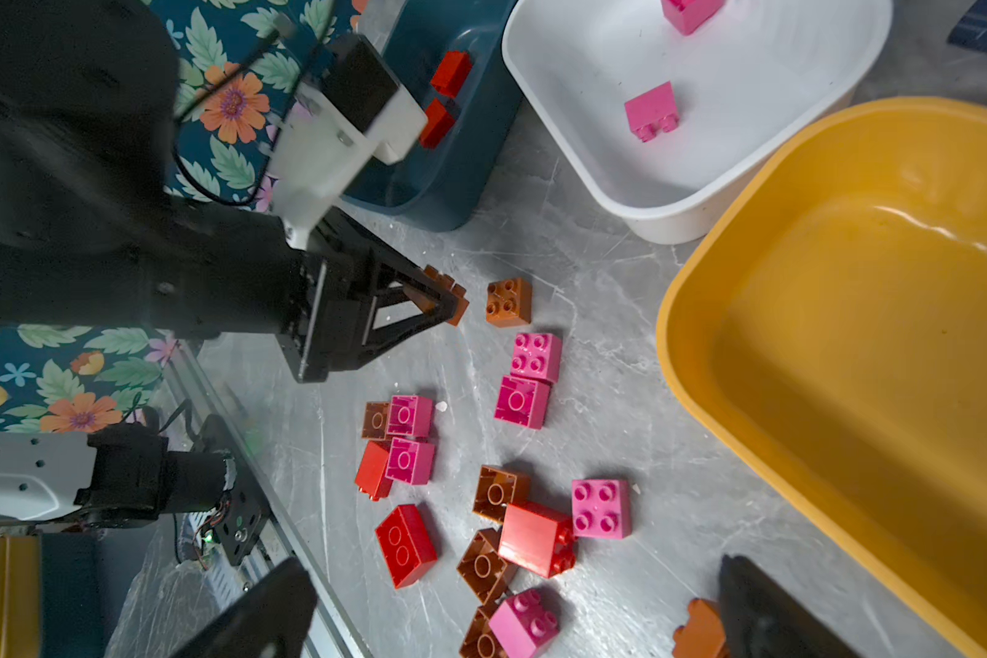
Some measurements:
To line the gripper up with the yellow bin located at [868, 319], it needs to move 19.0 centimetres to the right.
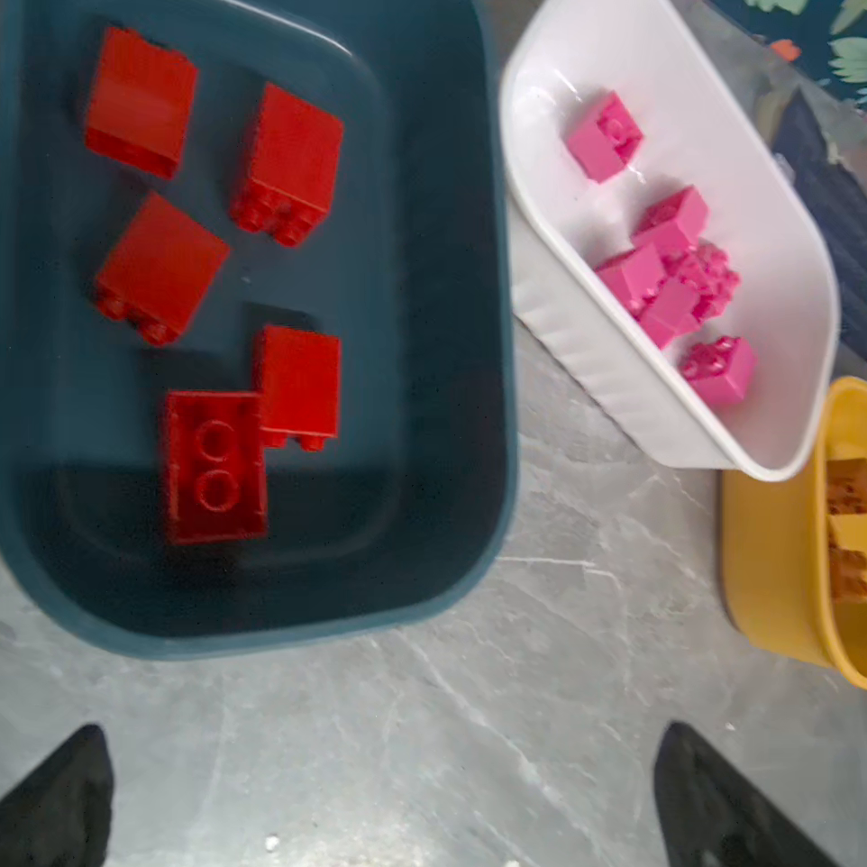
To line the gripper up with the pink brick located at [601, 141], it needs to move 11.1 centimetres to the right.
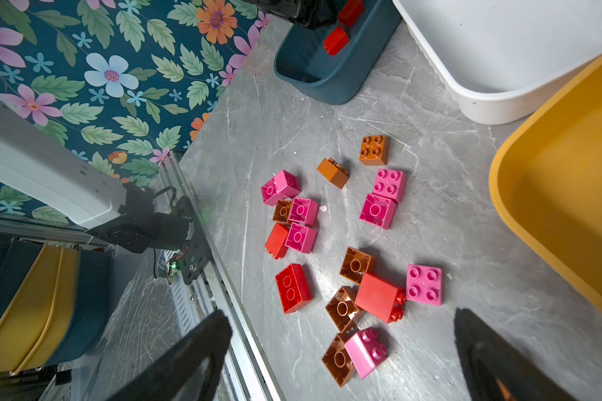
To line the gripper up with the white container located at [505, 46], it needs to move 19.1 centimetres to the right.
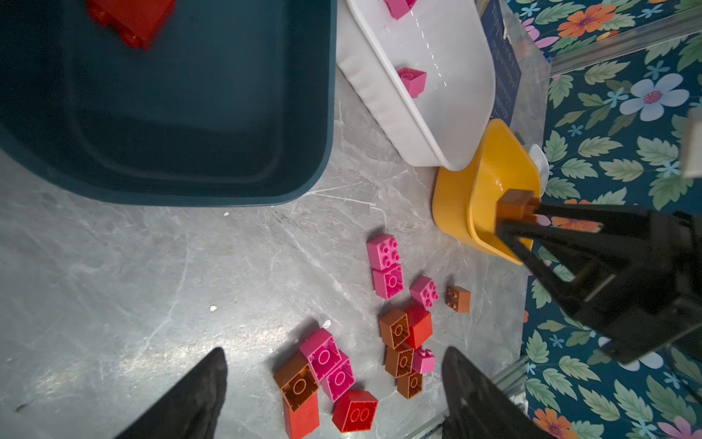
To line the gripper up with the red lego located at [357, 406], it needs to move 1.9 centimetres to the right.
